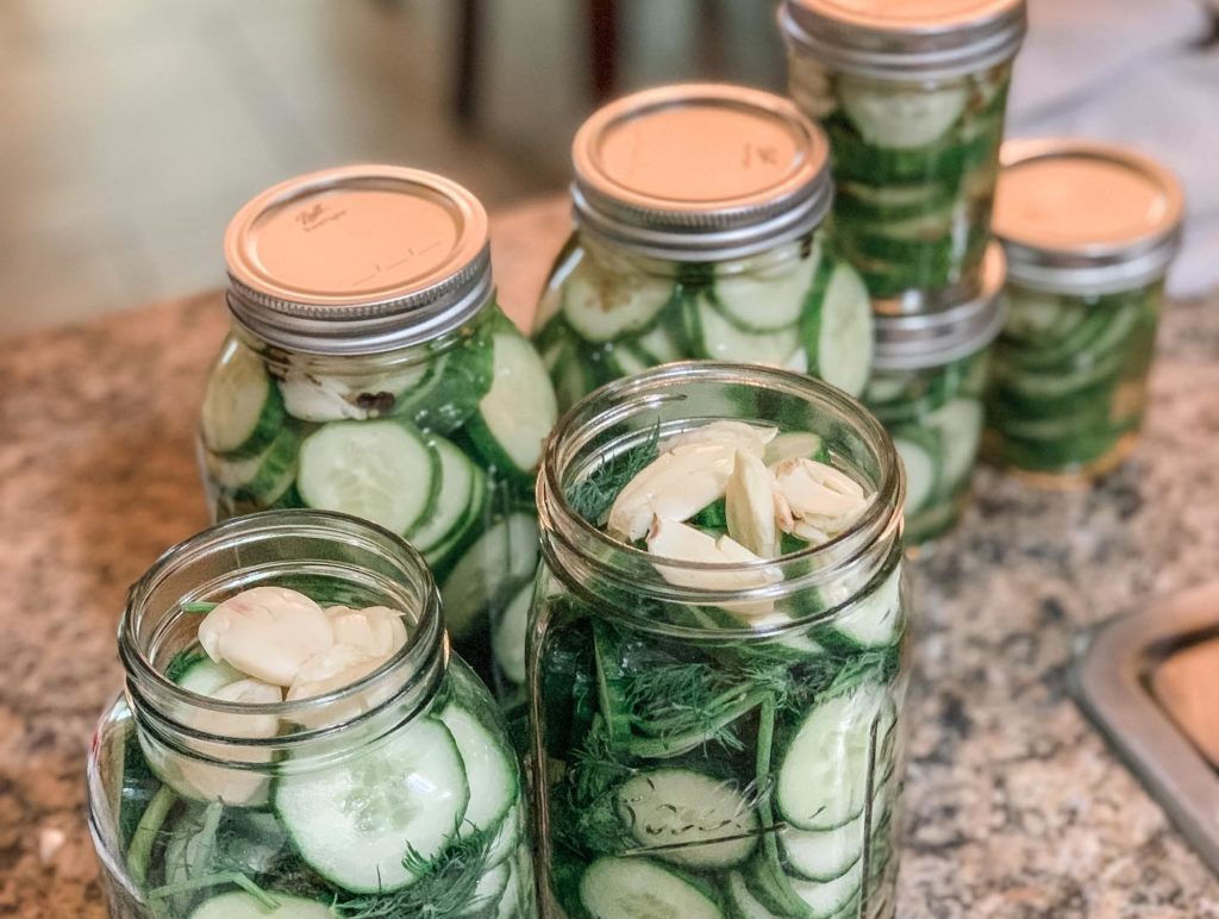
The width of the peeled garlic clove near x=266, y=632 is 21 millimeters.
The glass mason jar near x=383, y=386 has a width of 87 millimeters.
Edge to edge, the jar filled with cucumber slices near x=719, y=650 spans 85 millimeters.
